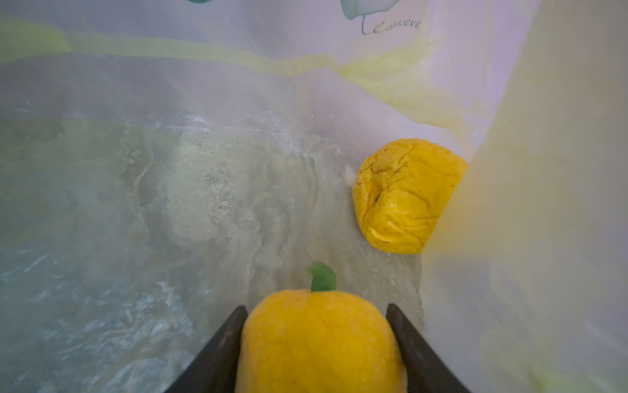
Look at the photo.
[request] How far away from the viewer does pixel (x=121, y=149) sit in mm?
[reply] approx. 138 mm
[request] Say whether pixel (x=334, y=257) sits closer to the lens than pixel (x=304, y=322) does.
[reply] no
[request] Pixel (x=321, y=319) vs pixel (x=433, y=166): is the first one nearer the camera?
[reply] yes
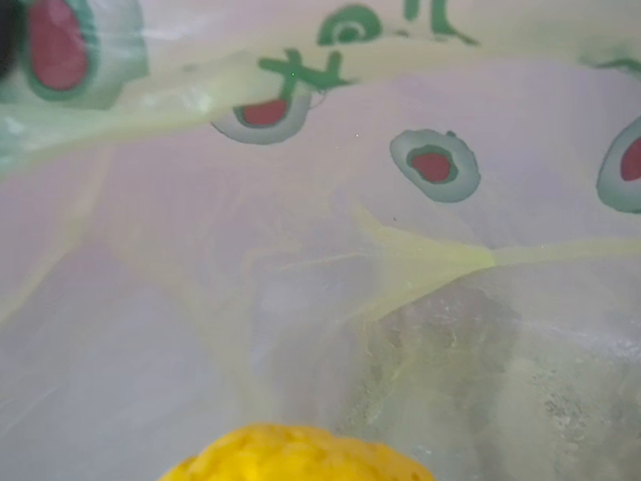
[request] How far away from the viewer does pixel (x=614, y=438) sit in mm?
[reply] approx. 239 mm
[request] Say whether pixel (x=16, y=61) sits closer to the lens than pixel (x=630, y=382) does.
[reply] yes
